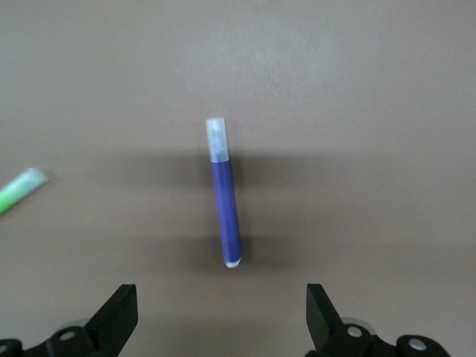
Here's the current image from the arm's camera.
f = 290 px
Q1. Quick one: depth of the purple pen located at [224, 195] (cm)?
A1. About 24 cm.

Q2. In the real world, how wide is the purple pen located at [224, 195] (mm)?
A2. Probably around 16 mm.

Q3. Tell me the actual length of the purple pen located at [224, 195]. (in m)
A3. Best guess, 0.13 m.

